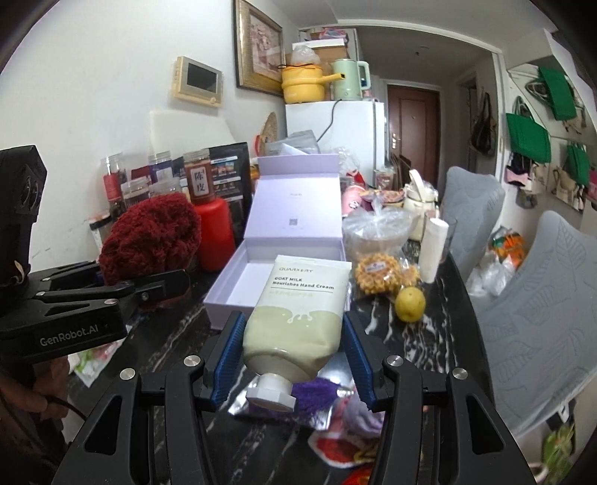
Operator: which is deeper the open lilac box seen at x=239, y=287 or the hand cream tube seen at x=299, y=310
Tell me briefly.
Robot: The open lilac box lies farther out.
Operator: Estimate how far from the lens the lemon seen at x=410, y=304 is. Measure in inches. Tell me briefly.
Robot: Looks like 12.5 in.
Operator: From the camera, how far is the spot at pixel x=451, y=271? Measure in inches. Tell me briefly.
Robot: Its depth is about 17.6 in.
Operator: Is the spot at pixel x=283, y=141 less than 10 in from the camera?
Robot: no
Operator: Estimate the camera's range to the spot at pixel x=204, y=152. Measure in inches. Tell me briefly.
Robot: Around 16.6 in.
